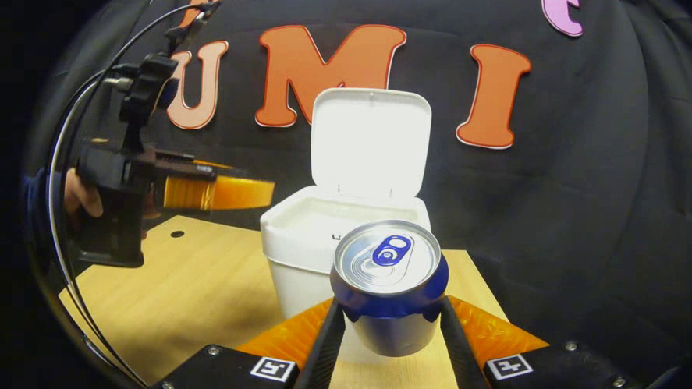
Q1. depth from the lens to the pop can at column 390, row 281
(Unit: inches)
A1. 4.0 inches

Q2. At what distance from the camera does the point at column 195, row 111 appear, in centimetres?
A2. 57.7 centimetres

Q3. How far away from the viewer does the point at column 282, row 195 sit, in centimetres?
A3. 66.5 centimetres

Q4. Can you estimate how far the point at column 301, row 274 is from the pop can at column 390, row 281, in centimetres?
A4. 17.5 centimetres

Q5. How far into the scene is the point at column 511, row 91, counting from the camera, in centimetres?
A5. 42.2 centimetres

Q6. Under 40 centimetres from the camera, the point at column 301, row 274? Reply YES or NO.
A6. YES

